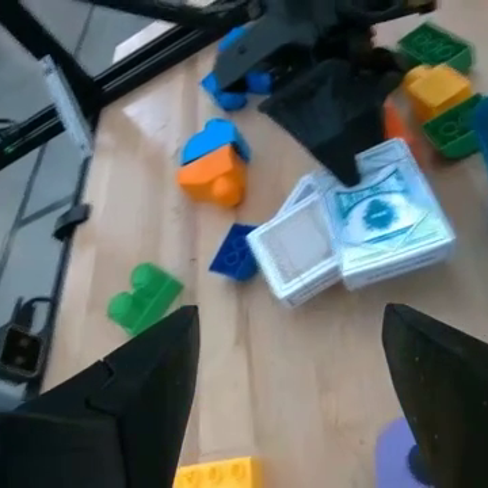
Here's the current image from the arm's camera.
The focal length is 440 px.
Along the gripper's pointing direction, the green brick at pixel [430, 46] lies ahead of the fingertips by 312 mm.
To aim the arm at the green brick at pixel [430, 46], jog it 145 mm to the right and 86 mm up.
